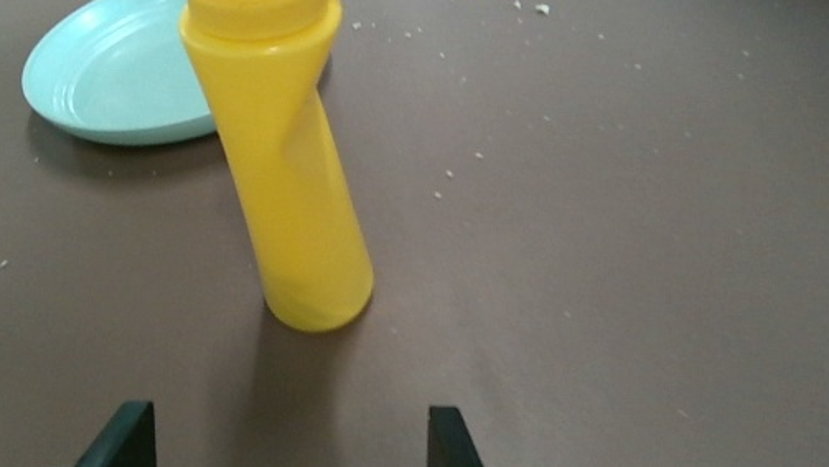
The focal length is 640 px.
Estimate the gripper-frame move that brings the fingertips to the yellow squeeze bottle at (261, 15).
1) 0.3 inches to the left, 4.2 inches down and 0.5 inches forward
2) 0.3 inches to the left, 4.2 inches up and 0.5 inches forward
2
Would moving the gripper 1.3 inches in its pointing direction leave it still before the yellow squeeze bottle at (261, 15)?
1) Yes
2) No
2
